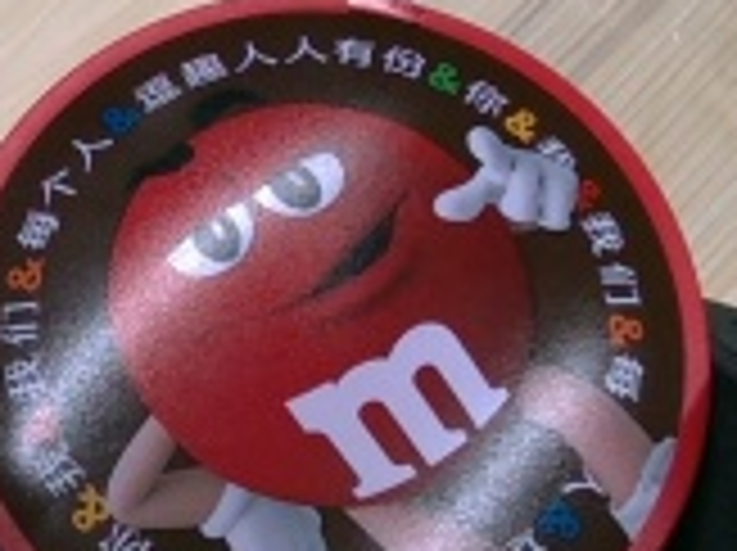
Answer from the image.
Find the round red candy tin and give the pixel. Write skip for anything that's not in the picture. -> (318, 354)
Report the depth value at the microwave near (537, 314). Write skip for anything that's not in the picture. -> skip
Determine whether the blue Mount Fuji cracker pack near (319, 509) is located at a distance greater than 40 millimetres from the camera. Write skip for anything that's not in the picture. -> skip
